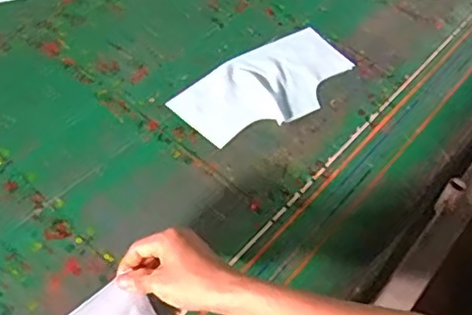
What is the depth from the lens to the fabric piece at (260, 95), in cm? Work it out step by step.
Edge pixels: (185, 121), (345, 56)
Actual span parallel to the image plane ≈ 26.3 cm
Apparent span = √((345 - 185)² + (121 - 56)²) = 173 px
Focal length ≈ 570 px
Depth = focal length × actual span / apparent span = 570 × 26.3 / 173 = 86.7 cm
